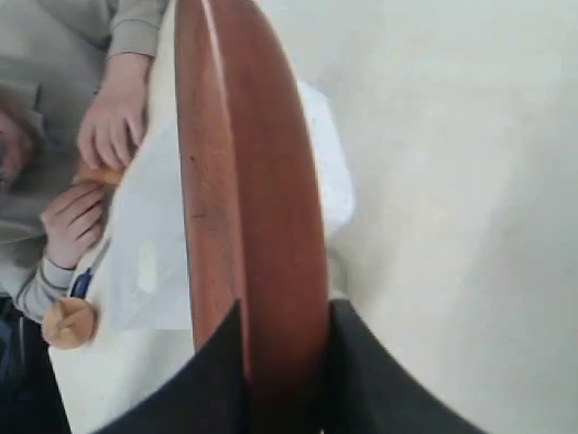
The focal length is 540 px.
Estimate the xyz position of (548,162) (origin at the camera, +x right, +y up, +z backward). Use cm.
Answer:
(12.4, 2.6, -26.3)

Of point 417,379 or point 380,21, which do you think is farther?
point 380,21

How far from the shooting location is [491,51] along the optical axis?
30.6cm

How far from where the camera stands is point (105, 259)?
0.735 metres

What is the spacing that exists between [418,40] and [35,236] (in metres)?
0.690

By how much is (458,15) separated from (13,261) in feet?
2.444

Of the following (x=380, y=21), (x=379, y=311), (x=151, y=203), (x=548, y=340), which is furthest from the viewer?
(x=151, y=203)

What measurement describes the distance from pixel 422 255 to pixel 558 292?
0.256ft

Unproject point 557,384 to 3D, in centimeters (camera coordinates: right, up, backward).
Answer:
(11.3, -7.0, -23.5)

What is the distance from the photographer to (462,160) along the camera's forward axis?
0.989ft

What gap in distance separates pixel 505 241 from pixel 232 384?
0.725 ft

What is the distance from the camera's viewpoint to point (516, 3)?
30.1 centimetres

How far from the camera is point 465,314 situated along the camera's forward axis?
0.277 metres

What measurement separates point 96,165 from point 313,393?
0.709 meters

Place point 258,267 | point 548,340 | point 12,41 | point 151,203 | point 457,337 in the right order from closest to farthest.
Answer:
point 258,267 < point 548,340 < point 457,337 < point 151,203 < point 12,41

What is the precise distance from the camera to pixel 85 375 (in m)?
0.693

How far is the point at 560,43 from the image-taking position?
275mm

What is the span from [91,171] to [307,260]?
725mm

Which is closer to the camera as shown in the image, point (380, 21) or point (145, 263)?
point (380, 21)

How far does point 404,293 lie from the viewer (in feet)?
1.018

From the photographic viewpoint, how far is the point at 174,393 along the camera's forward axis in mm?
77

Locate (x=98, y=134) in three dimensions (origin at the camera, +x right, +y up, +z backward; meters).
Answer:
(-0.257, 0.111, -0.727)

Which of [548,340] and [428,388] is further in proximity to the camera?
[428,388]
